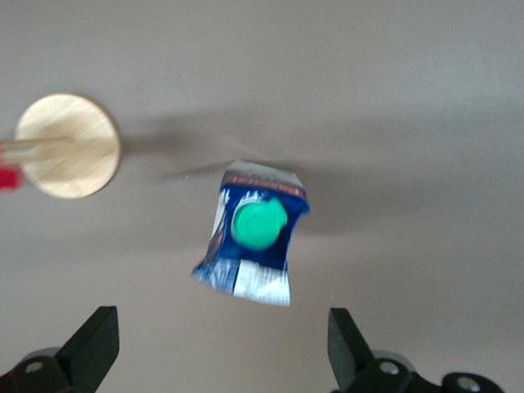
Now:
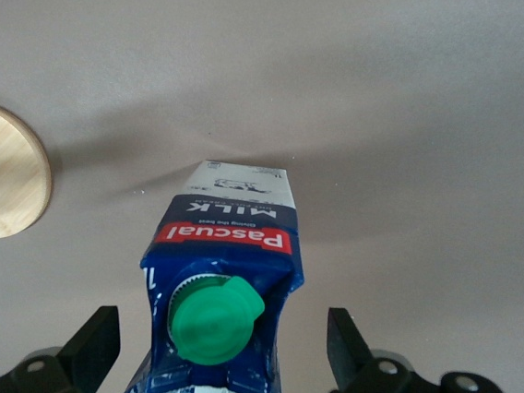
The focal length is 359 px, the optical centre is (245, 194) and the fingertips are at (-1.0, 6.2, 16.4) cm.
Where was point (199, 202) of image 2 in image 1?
[244, 173]
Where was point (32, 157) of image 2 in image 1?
[111, 139]
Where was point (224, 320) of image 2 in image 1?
[264, 222]
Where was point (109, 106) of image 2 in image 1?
[173, 111]
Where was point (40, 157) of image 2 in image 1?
[116, 140]
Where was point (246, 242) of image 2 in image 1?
[277, 190]
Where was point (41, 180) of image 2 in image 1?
[113, 157]
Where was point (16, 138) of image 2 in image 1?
[102, 125]
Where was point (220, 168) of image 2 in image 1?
[250, 164]
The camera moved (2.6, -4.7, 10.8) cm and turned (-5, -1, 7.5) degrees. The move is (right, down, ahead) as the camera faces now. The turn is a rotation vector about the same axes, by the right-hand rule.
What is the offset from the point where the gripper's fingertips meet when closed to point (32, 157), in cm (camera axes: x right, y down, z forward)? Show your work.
Match in image 1: (111, 139)
Lens distortion: small
With the camera's turn undone = (111, 139) rotated by (5, 1, -7.5) degrees = (108, 125)
Disparity in x = 108 - 32 = 76 px
Pixels from centre = 108 - 245 = -137 px
Depth = (focal length · move right - pixels from centre · move ahead) / disparity = (359 · 2.6 - (-137) · 10.8) / 76 = (933.4 - (-1479.6)) / 76 = 2413 / 76 = 31.8 cm
Right of the camera ≈ -19.1 cm
Down from the camera ≈ -3.3 cm
Offset = (right, down, depth) - fingertips = (-19.1, -3.3, 31.8) - (-1.0, 6.2, 16.4) = (-18.1, -9.5, 15.4) cm
Between the fingers? no
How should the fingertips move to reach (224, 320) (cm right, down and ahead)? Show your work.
Match in image 1: (264, 222)
Lens distortion: small
With the camera's turn undone = (264, 222) rotated by (5, 1, -7.5) degrees = (272, 188)
Disparity in y = 188 - 320 = -132 px
Pixels from centre = 188 - 194 = -6 px
Depth = (focal length · move down - pixels from centre · move ahead) / disparity = (359 · (-4.7) - (-6) · 10.8) / (-132) = (-1687.3 - (-64.8)) / (-132) = -1622.5 / (-132) = 12.3 cm
Right of the camera = (x - centre x) · depth / focal length = (224 - 245) · 12.3 / 359 = -0.7 cm
Down from the camera = (y - centre y) · depth / focal length = (320 - 194) · 12.3 / 359 = 4.3 cm
Offset = (right, down, depth) - fingertips = (-0.7, 4.3, 12.3) - (-1.0, 6.2, 16.4) = (0.3, -1.9, -4.1) cm
Between the fingers? no
